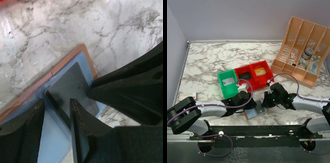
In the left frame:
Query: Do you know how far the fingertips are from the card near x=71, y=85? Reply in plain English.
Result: 0.037 metres in a straight line.
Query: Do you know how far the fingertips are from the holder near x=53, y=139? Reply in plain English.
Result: 0.053 metres in a straight line.
